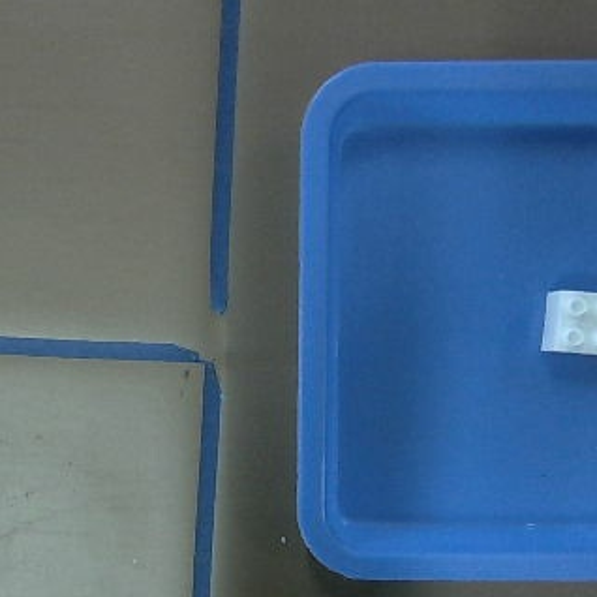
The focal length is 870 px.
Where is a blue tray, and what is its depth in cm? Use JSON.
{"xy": [472, 190], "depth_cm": 46.9}
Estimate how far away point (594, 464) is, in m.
0.482
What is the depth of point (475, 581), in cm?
49.1
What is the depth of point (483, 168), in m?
0.467
